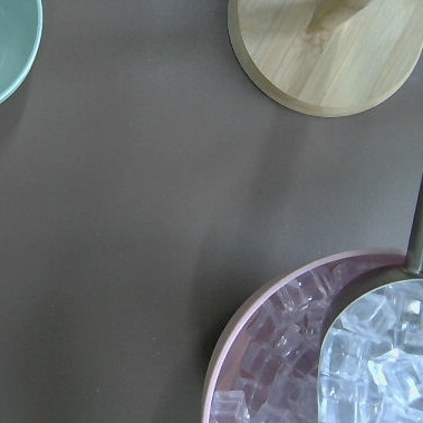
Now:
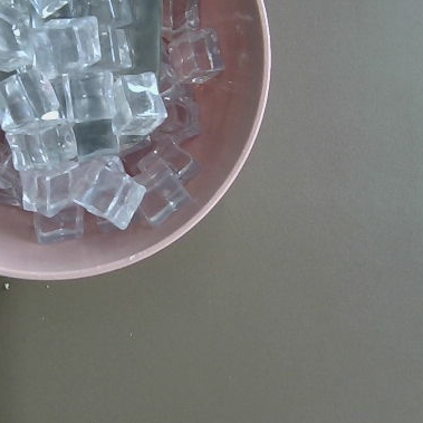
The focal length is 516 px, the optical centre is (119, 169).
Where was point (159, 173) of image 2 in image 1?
out of view
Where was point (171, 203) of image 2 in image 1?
out of view
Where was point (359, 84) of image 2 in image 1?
out of view
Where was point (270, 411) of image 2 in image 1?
out of view
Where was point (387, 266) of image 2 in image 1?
out of view
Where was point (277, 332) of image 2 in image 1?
out of view
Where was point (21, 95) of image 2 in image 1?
out of view
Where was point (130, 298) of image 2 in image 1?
out of view
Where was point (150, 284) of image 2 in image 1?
out of view
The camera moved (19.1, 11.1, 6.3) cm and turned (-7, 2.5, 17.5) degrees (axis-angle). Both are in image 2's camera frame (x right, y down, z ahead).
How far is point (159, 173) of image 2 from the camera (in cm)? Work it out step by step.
Same point in image 1: out of view, so can't triangulate
Estimated depth ~ 25.7 cm
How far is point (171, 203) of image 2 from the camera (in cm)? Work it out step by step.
Same point in image 1: out of view, so can't triangulate
Estimated depth ~ 25.2 cm
